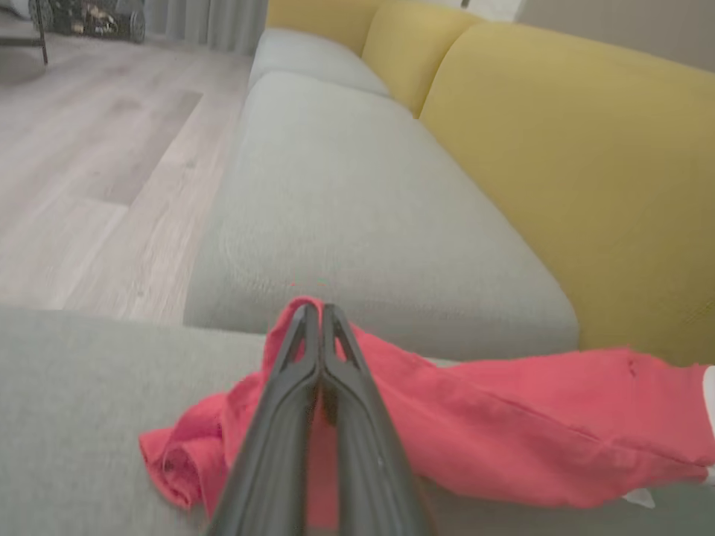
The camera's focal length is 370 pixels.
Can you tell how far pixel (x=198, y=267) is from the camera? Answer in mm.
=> Around 456mm
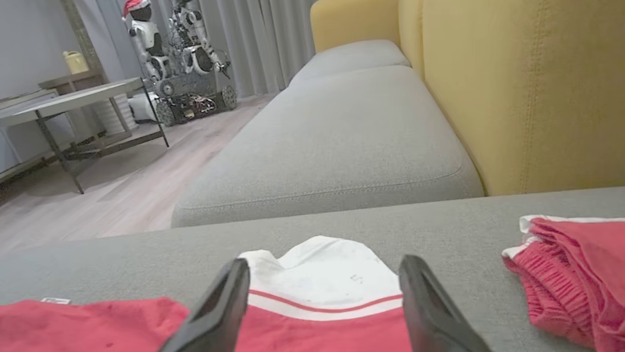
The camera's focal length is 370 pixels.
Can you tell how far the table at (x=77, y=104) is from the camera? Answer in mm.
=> Around 2034mm
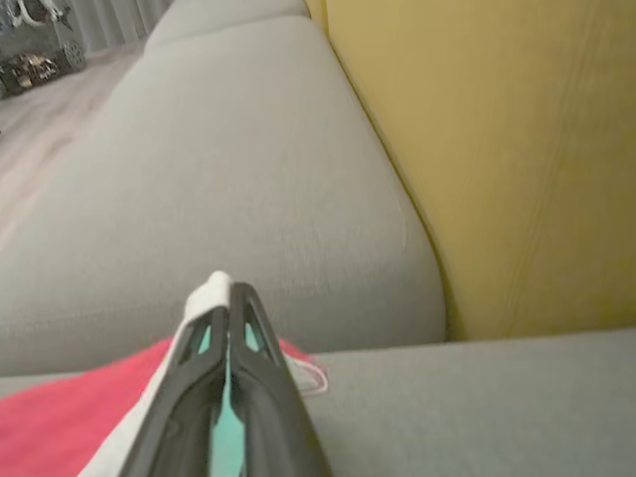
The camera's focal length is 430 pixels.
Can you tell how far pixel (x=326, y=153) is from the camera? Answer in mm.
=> Around 575mm
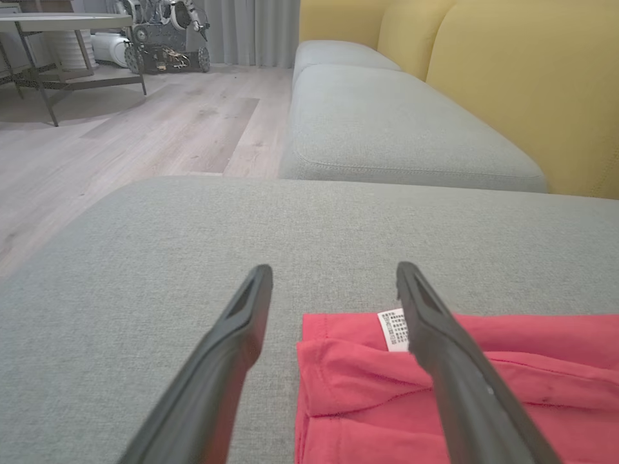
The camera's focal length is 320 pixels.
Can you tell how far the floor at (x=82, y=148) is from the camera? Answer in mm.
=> Around 1424mm
